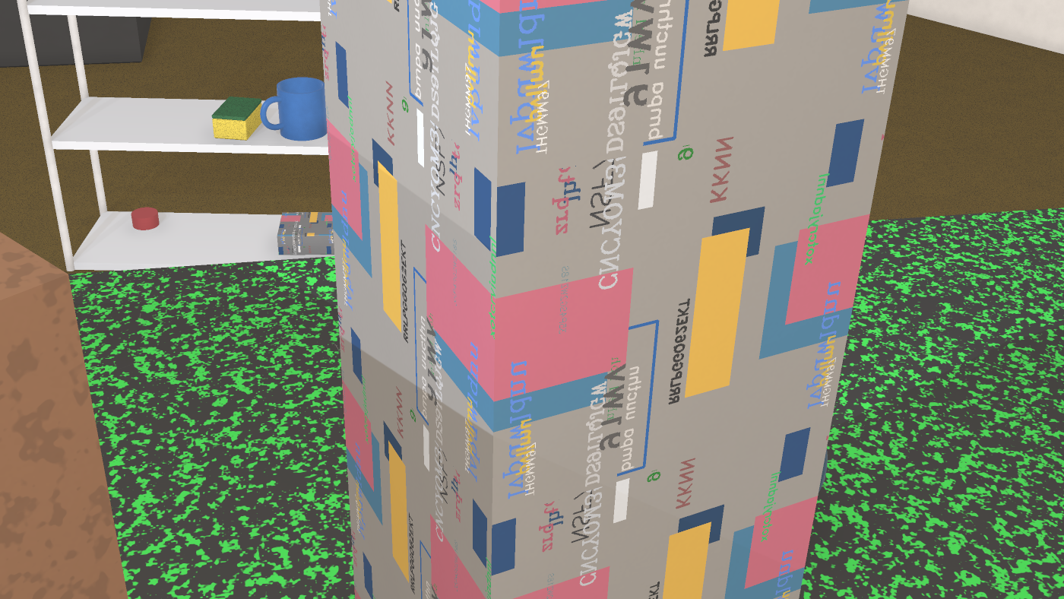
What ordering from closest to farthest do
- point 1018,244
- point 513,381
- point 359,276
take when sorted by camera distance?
point 513,381
point 359,276
point 1018,244

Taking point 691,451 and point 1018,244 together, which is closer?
point 691,451

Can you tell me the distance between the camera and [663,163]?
174mm

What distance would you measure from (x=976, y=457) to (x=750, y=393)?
20.0cm

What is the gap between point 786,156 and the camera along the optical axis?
18.4 cm

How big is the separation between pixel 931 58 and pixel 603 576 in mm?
3228

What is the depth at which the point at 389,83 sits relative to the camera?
19.2 centimetres

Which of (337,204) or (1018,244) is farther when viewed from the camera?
(1018,244)

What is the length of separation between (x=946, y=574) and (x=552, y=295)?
20.3 centimetres

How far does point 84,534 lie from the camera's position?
0.414 ft

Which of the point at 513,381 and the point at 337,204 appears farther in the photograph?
the point at 337,204

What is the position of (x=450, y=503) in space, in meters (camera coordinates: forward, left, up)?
(0.208, 0.014, -0.035)

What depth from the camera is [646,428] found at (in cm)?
19.8

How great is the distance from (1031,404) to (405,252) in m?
0.274

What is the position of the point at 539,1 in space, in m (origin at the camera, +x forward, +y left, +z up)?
(0.153, -0.001, 0.037)

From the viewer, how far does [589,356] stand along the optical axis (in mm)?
185

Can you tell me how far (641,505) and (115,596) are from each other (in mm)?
97

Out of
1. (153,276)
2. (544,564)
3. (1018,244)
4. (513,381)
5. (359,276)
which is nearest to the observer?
(513,381)

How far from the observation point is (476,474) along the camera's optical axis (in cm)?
19.4

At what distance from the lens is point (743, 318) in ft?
0.643

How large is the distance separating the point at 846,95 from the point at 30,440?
0.124 meters

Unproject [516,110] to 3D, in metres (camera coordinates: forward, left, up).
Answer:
(0.159, 0.002, 0.024)

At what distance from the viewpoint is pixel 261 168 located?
248.4cm
